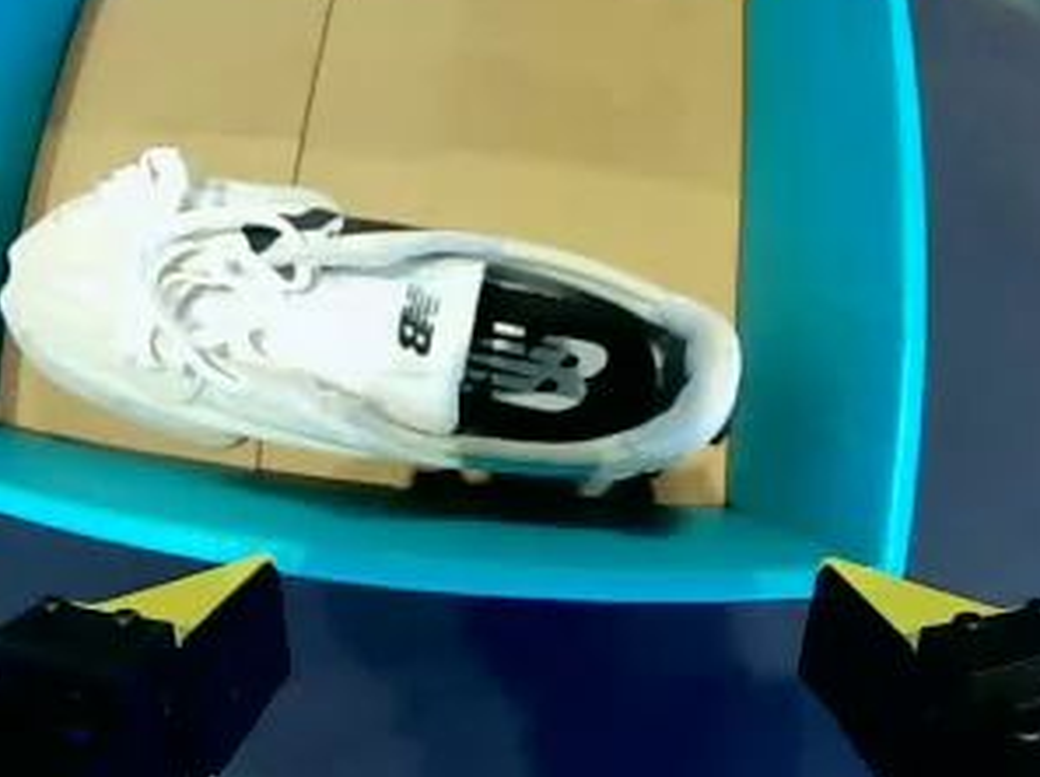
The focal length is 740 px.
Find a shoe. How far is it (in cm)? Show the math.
Pixel: (215, 309)
Endpoints: (340, 450), (397, 230)
Size in the image = √((397 - 340)² + (450 - 230)²) = 227 px
Actual size ≈ 7.0 cm
Distance from the camera = focal length × actual size / size in the image = 740 × 7.0 / 227 = 22.8 cm
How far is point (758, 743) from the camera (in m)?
0.313
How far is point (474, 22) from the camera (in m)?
0.340
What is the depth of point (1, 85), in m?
0.260
